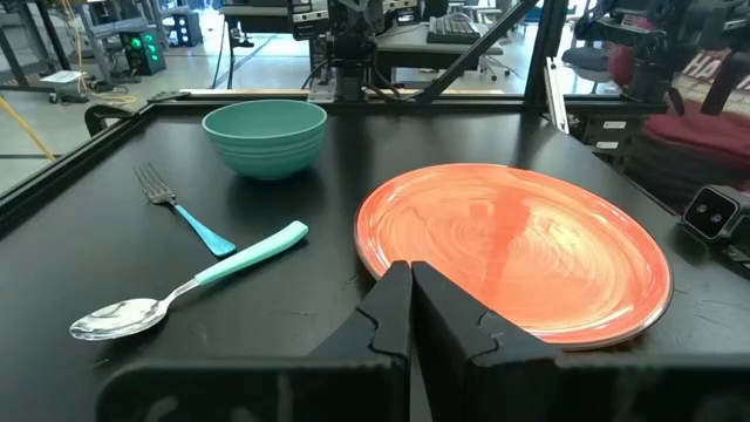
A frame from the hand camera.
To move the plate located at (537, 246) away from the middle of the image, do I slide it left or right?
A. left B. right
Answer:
B
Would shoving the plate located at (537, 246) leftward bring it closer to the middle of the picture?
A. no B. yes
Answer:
B
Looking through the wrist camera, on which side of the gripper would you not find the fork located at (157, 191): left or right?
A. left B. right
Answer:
B
